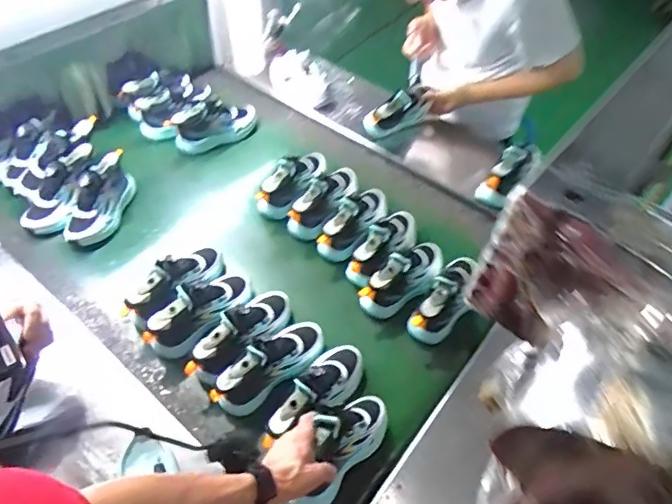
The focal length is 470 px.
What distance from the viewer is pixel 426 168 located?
54.87 inches

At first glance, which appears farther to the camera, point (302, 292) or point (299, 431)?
point (302, 292)

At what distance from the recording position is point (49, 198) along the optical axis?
105.8 centimetres

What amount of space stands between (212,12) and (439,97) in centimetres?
63.8

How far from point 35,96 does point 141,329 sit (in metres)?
0.64

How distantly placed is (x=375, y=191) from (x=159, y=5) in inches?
26.68

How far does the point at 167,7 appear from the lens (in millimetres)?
1120

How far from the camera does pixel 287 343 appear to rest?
32.70 inches

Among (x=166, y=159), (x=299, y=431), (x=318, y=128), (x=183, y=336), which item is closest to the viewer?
(x=299, y=431)

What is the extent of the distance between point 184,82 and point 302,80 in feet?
1.07

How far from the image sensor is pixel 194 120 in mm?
1156

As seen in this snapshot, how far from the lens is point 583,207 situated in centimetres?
21.4

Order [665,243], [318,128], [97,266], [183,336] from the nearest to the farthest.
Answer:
[665,243], [183,336], [97,266], [318,128]

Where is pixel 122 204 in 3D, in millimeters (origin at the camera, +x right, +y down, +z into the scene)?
(-483, -106, 1066)

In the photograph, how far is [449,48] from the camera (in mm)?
1304

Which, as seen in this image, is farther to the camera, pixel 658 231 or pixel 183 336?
pixel 183 336

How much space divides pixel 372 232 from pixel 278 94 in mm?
627

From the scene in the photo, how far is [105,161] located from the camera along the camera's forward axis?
1066 millimetres

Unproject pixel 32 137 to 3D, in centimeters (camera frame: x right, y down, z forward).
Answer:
(-73.0, -27.6, 113.6)

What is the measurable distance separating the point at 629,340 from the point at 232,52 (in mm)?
1449

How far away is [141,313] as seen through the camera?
85.4cm

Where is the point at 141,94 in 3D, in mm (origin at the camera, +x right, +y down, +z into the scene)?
(-507, -409, 1226)
